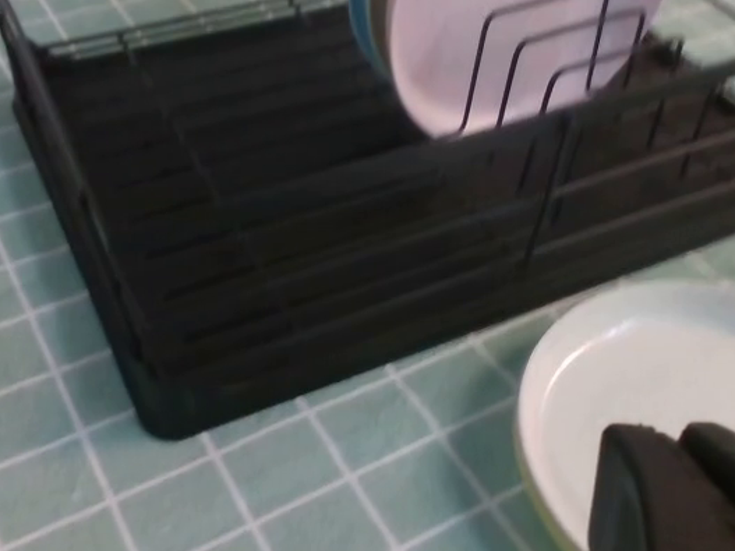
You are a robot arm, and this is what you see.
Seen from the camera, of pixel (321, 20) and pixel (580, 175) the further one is pixel (321, 20).
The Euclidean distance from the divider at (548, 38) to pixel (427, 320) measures 180 millimetres.
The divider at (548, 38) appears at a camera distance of 491 millimetres.
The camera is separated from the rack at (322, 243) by 488 millimetres.
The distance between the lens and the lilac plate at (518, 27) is 482 millimetres.
